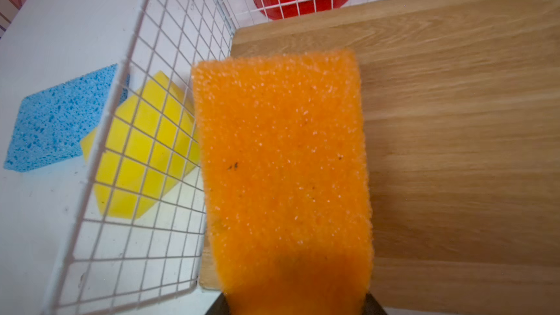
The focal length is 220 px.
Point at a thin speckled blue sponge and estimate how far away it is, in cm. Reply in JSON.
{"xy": [60, 114], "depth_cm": 20.8}
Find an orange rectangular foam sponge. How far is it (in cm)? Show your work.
Position in the image: (278, 108)
Opposite edges: (207, 214), (369, 199)
Apparent span = √((369 − 207)² + (214 − 199)²) = 163 px
True span ≈ 6.4 cm
Distance = focal length × true span ÷ apparent span = 220 × 6.4 ÷ 163 = 8.6 cm
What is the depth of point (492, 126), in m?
0.119
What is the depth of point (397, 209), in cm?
11.9
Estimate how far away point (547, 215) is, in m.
0.103
